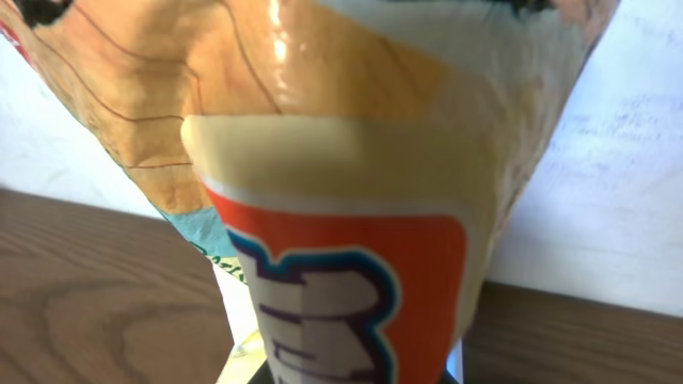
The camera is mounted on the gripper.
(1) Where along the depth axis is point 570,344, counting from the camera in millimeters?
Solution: 224
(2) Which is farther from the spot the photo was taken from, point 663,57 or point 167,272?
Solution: point 167,272
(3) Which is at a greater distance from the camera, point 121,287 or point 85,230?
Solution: point 85,230
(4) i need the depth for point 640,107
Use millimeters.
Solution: 153
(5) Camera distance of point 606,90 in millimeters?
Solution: 152
